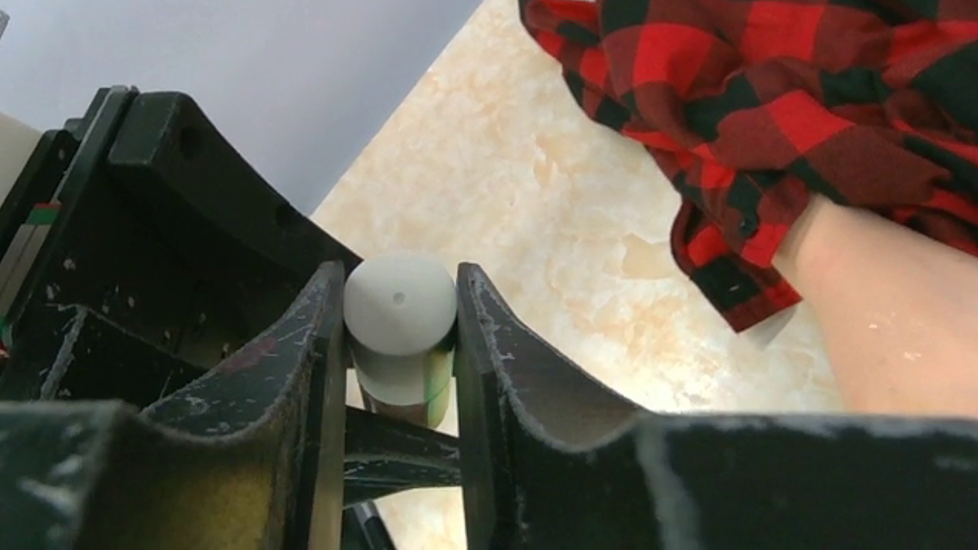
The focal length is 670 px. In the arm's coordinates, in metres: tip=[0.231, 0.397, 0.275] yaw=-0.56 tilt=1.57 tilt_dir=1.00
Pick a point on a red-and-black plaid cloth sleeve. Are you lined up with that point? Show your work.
Red-and-black plaid cloth sleeve: pixel (858, 79)
Where the gripper would land if lowered vertically: (407, 276)
Offset right in the image ≈ 0.114 m
Offset up in the image ≈ 0.133 m
Image right, in the arm's axes = (cos(yaw), sin(yaw)) = (cos(-0.56), sin(-0.56)) = (0.847, -0.531)
Image up, in the arm's axes = (-sin(yaw), cos(yaw)) = (0.531, 0.847)
Move = offset right × image right + offset up × image up = 0.114 × (0.847, -0.531) + 0.133 × (0.531, 0.847) = (0.167, 0.052) m
New position = tip + move = (0.231, 0.397) + (0.167, 0.052) = (0.398, 0.449) m
Distance to move = √(0.167² + 0.052²) = 0.175 m
Lined up (within 0.02 m)? 0.175 ≥ 0.02, so no
